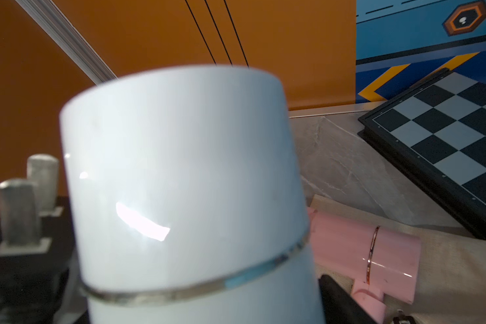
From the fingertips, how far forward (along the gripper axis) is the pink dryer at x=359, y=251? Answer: Roughly 0.120m.
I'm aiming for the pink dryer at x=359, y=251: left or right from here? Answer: Right.
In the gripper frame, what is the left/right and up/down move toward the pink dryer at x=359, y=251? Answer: 0.152m right / 0.109m down.
